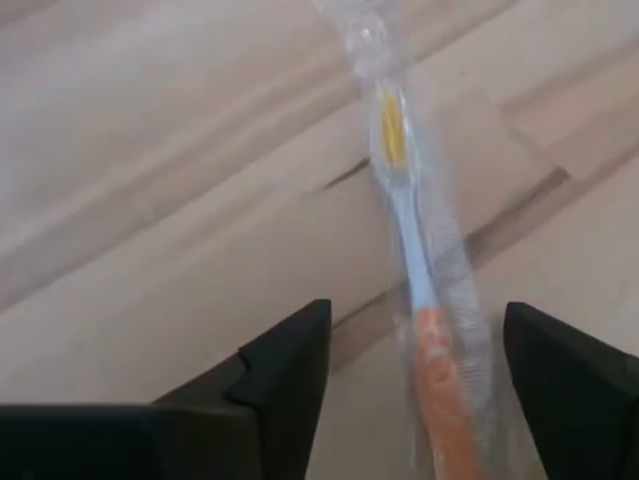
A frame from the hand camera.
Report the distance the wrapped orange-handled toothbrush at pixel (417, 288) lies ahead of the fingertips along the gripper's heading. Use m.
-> 0.013 m
